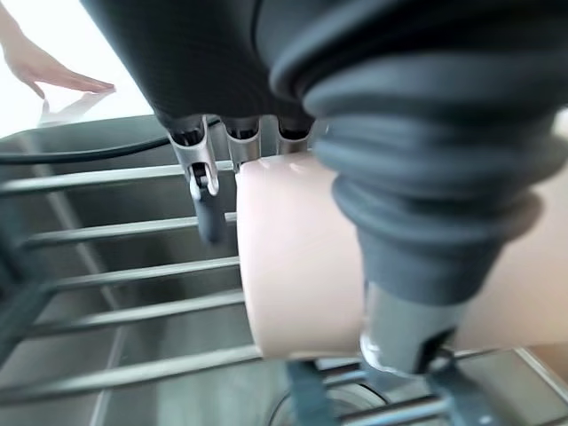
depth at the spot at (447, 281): 6 centimeters
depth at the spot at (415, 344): 8 centimeters
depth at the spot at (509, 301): 8 centimeters
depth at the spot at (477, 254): 6 centimeters
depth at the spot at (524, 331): 8 centimeters
